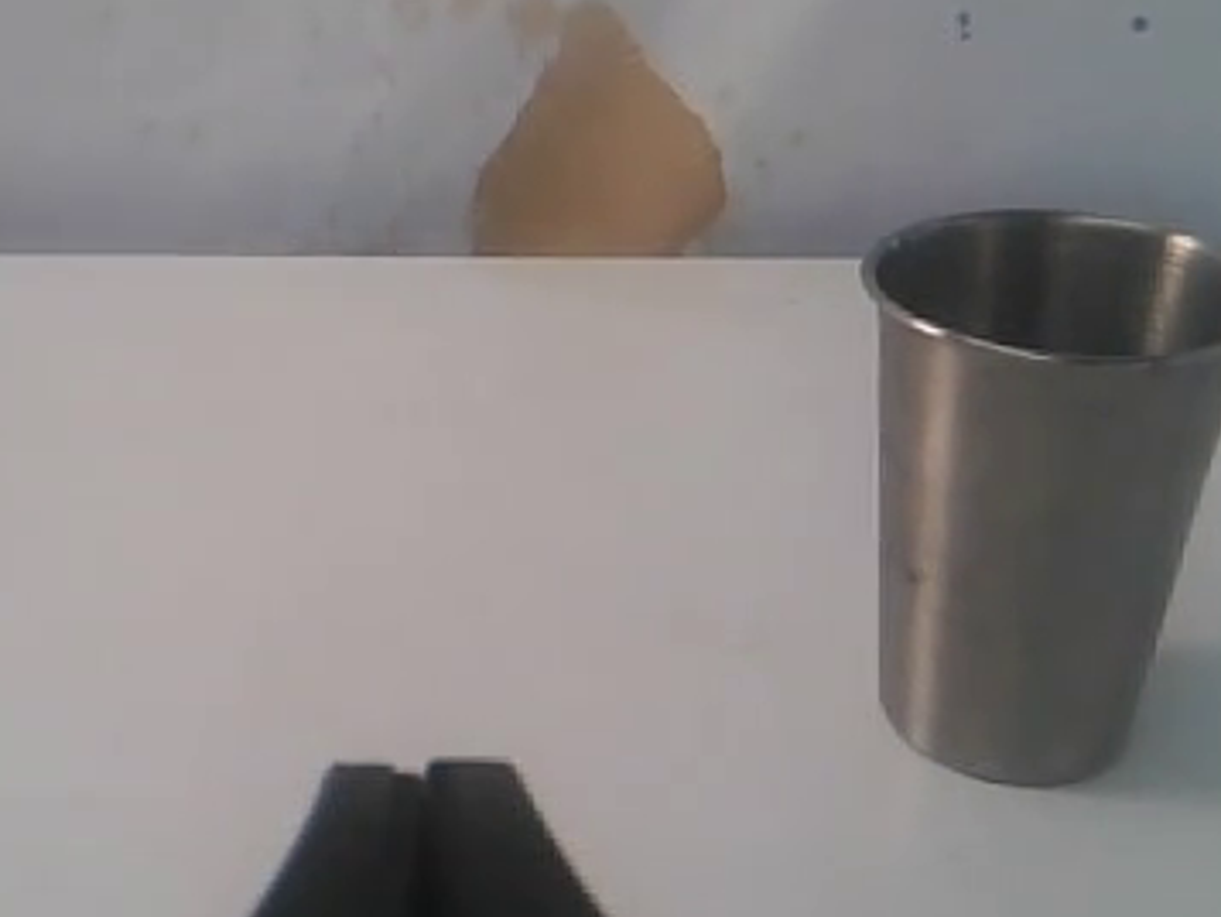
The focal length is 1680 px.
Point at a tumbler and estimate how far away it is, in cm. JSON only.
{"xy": [1061, 497], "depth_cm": 37.0}
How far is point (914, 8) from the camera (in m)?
0.702
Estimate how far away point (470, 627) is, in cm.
48.3
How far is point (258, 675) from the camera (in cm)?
46.6
